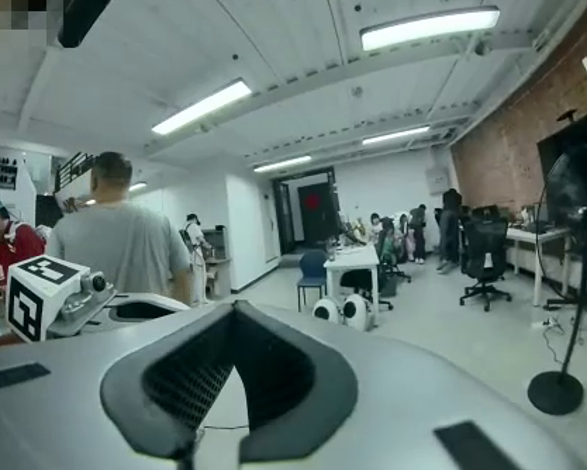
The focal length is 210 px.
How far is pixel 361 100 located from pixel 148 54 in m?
2.846

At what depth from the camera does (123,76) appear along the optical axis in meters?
1.245

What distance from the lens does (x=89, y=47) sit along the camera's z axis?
76.5cm

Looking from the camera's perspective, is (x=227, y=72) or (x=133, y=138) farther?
(x=133, y=138)

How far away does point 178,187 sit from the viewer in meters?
4.124

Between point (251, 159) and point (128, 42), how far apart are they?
3.622 meters

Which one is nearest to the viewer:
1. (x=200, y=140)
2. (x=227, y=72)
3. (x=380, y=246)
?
(x=227, y=72)

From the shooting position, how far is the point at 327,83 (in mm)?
2000

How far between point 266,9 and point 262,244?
449.0 centimetres

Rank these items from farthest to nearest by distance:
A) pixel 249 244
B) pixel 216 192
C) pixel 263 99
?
pixel 249 244 → pixel 216 192 → pixel 263 99

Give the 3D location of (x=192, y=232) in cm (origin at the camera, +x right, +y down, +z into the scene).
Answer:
(-169.7, 0.1, 333.7)

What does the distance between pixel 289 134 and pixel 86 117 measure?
10.786 feet

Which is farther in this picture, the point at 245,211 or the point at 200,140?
the point at 245,211

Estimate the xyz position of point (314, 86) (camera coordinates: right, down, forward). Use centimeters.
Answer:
(31.0, -159.6, 203.6)

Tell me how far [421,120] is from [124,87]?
465.8cm

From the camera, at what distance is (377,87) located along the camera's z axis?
8.256 feet

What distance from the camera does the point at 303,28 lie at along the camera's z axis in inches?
53.03

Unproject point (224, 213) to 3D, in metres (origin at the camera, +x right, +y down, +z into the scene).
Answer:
(-1.302, -0.401, 3.897)

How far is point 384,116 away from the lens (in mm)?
3462

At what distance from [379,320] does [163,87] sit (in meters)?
3.621

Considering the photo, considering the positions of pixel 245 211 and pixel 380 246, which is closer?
pixel 380 246

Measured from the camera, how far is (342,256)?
2.875m

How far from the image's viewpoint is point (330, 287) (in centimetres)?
254.5
